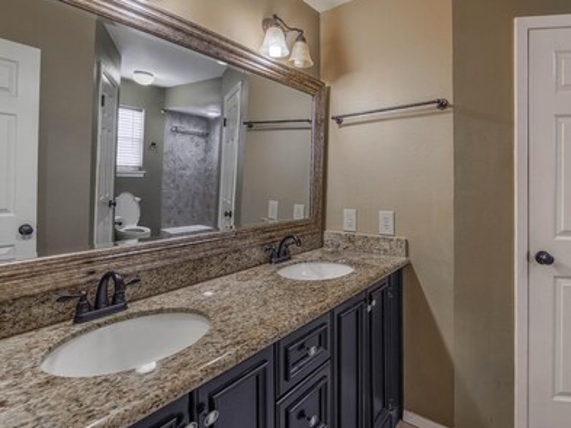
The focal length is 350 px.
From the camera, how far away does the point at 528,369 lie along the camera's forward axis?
175cm

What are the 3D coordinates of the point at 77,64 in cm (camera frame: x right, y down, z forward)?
(-66, -49, 111)

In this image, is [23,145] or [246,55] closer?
[23,145]

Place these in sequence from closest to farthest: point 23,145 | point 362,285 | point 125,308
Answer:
point 23,145 → point 125,308 → point 362,285

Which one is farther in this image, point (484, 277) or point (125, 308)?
point (484, 277)

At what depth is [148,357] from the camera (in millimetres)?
1157

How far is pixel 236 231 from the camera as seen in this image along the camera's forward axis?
1.68 meters

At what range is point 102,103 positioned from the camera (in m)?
1.18

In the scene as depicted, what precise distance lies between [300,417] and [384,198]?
1.19 meters

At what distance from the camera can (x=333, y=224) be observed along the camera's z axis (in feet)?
7.26

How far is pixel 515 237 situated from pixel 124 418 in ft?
5.73

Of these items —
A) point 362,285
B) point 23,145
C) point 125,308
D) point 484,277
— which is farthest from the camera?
point 484,277

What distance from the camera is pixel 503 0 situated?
159cm

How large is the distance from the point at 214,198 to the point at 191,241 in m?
0.24

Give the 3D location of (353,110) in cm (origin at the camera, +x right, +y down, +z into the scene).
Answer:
(42, -64, 207)

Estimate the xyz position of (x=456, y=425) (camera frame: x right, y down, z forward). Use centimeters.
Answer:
(85, 103, 184)

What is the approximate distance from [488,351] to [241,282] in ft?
4.18

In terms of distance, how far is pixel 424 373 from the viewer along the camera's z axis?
1.93m

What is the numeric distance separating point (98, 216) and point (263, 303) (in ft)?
2.05

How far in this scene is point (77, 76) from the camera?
111 centimetres

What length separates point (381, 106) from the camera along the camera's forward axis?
1.95m

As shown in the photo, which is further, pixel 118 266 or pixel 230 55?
pixel 230 55

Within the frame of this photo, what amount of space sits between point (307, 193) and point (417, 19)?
1.15m
